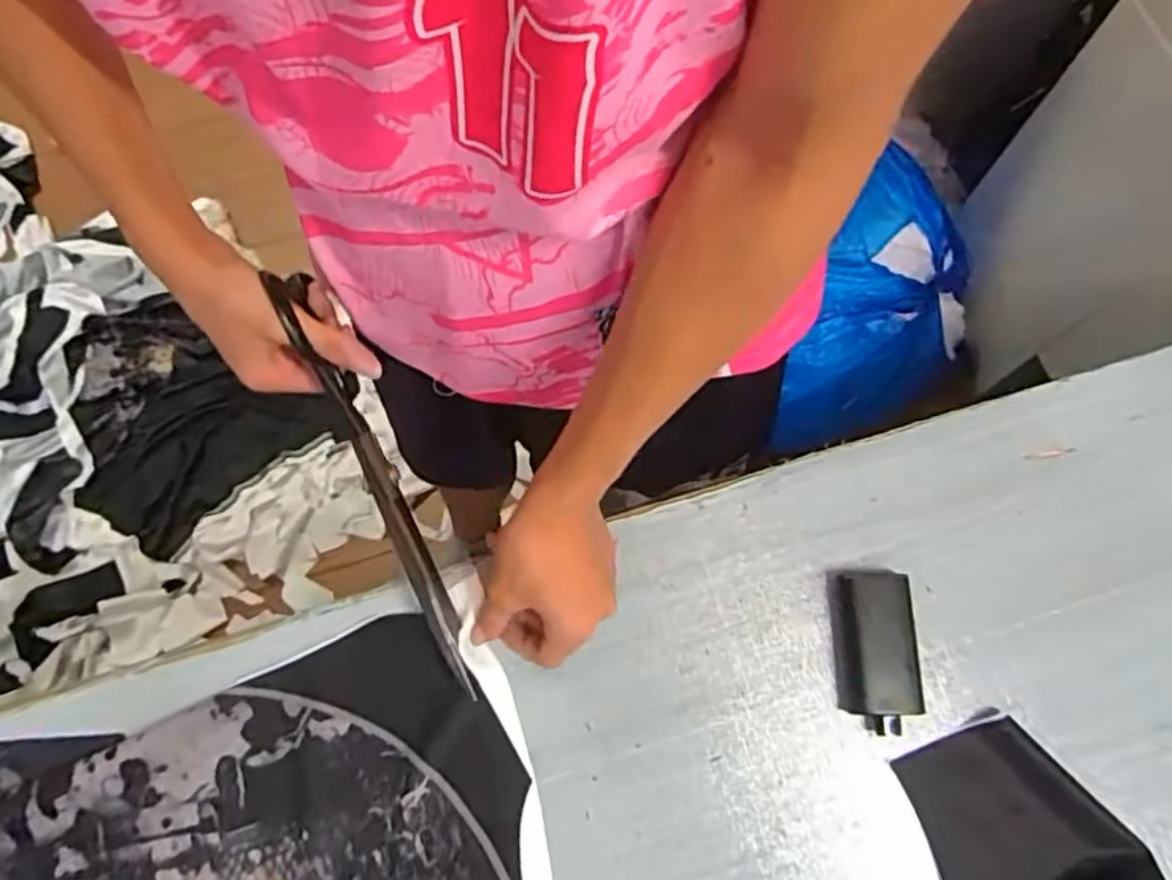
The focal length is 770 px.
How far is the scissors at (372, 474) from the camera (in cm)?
48.4
